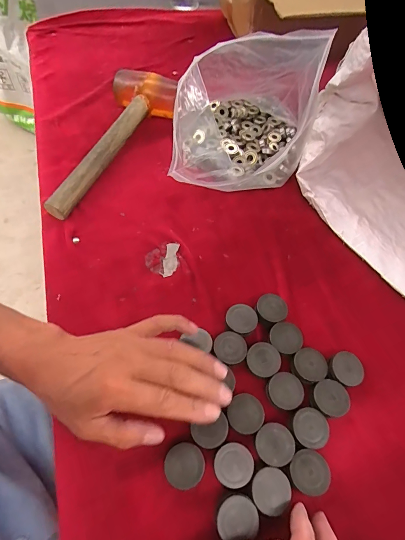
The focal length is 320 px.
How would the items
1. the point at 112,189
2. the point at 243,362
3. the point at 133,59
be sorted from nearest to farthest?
the point at 243,362, the point at 112,189, the point at 133,59

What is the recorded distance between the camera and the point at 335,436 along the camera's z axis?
0.963 feet

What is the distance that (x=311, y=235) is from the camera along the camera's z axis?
41.4 cm

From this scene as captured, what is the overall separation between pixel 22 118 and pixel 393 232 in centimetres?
174.0

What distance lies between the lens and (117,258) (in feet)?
1.26

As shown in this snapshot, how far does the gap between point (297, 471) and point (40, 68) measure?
725 millimetres

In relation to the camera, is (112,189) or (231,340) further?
(112,189)

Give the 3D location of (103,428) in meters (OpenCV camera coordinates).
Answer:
(-0.079, 0.127, 0.257)

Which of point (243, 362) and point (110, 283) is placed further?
point (110, 283)

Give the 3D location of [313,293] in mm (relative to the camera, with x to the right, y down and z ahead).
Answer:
(127, 27, 368)

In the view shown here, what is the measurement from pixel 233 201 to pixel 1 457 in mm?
405

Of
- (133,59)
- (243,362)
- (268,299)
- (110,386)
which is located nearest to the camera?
(110,386)

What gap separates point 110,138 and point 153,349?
0.31m

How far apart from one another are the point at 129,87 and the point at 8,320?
1.258 ft

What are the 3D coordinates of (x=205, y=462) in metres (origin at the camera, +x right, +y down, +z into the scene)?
(0.003, 0.162, 0.269)

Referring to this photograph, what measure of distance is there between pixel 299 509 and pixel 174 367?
0.469 ft

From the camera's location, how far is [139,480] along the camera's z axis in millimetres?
268

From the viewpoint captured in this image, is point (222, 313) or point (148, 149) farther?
point (148, 149)

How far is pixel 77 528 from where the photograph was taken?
0.25 metres

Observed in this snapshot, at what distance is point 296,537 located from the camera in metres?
0.22

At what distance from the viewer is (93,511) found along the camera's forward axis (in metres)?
0.26

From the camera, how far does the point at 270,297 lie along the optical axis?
34.7cm

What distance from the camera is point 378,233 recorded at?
403 millimetres
